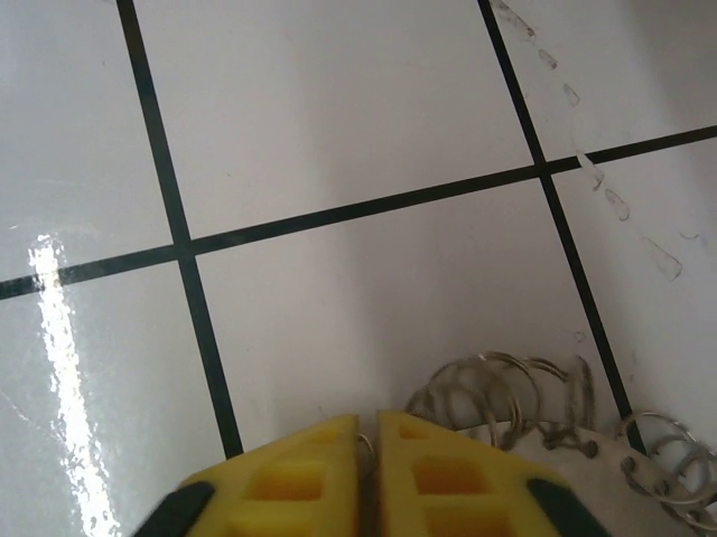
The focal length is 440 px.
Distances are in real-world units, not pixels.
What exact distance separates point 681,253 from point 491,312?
2.62 inches

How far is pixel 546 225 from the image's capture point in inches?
4.89

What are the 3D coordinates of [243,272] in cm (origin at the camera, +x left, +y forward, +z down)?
(2.7, 10.5, 0.0)

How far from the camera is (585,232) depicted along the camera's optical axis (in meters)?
0.126

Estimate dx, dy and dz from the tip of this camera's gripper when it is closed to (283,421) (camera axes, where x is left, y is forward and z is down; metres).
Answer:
(0.019, 0.008, 0.000)

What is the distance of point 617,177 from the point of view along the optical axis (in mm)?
132

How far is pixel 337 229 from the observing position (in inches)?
4.39

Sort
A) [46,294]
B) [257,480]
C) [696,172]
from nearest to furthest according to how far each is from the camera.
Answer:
1. [257,480]
2. [46,294]
3. [696,172]

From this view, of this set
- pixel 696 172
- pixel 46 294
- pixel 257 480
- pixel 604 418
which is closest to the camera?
pixel 257 480

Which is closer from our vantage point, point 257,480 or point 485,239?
point 257,480

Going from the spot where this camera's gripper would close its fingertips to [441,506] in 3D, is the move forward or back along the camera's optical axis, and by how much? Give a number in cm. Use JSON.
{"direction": "back", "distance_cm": 3.5}

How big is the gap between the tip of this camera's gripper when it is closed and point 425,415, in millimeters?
21

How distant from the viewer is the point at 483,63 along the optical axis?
129 millimetres

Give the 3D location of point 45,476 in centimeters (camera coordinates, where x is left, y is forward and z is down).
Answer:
(6.4, 9.0, 4.2)

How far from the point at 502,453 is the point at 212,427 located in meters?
0.062

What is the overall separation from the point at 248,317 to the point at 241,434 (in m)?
0.026

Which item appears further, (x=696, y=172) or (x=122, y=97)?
(x=696, y=172)

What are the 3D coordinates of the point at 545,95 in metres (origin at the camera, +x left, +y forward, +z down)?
(-0.056, 0.132, -0.053)

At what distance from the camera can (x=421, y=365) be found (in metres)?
0.110

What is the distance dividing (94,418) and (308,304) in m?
0.052

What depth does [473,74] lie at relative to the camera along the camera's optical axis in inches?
5.03

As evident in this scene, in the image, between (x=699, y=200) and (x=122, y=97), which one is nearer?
(x=122, y=97)

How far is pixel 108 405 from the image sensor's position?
3.71 inches

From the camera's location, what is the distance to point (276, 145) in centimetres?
11.2

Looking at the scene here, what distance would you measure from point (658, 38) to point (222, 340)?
166mm

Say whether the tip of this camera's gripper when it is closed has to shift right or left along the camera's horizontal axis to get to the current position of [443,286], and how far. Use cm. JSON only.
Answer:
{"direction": "right", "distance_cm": 2.0}
